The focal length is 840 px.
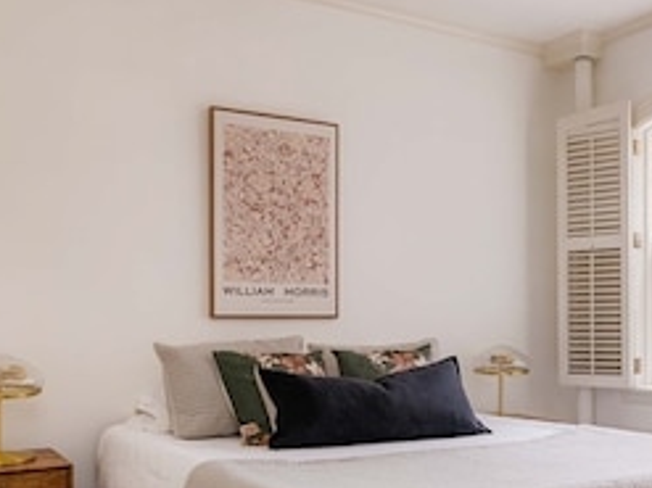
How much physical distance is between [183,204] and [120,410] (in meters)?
0.92

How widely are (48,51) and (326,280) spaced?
4.84ft

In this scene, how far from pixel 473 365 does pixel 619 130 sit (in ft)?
4.72

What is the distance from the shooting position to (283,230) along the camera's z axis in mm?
3994

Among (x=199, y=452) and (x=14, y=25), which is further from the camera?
(x=14, y=25)

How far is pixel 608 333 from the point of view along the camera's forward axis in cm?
421

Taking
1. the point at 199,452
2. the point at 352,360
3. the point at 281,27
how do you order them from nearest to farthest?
the point at 199,452
the point at 352,360
the point at 281,27

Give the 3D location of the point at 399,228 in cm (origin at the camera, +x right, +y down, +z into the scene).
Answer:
(39, -7, 433)

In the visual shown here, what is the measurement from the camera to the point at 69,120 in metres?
3.66

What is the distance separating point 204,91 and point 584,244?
2.05 m

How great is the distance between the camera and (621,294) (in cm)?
416

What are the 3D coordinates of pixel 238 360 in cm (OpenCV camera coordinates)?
(-32, 45, 328)

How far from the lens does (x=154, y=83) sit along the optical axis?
12.6 ft

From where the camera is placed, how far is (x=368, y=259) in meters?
4.22

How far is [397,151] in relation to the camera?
4366mm

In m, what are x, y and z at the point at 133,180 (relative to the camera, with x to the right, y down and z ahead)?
(-0.78, -0.25, 3.75)

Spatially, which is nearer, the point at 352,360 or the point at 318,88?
the point at 352,360

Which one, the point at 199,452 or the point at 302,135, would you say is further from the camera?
the point at 302,135

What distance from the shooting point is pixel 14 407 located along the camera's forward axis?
136 inches

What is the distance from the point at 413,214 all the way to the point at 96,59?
162 centimetres

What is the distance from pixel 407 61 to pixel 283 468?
2.60 metres

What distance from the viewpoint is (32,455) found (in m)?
3.29

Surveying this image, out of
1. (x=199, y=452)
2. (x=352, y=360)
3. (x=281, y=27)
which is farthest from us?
(x=281, y=27)
